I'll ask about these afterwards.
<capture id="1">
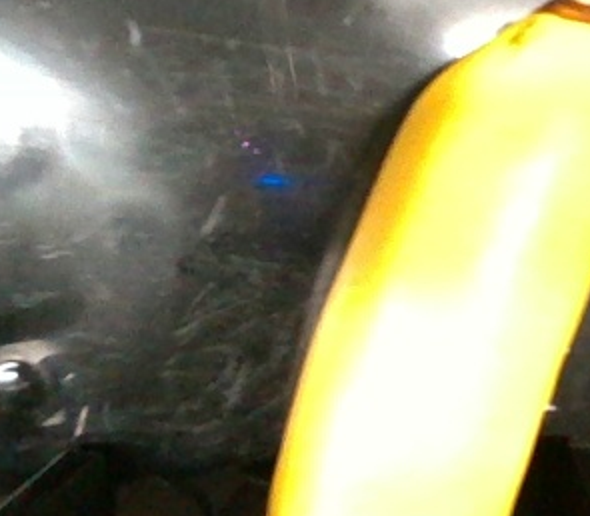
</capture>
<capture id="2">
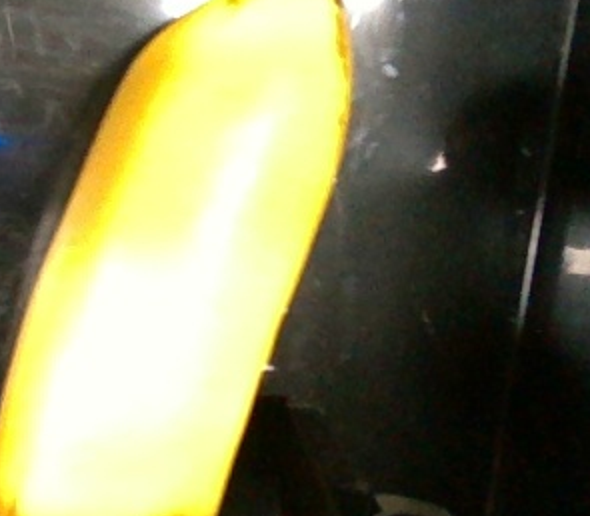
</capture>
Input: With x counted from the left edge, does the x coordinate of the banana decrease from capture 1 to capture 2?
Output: Yes.
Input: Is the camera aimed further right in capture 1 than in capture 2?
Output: No.
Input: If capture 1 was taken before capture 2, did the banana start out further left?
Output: No.
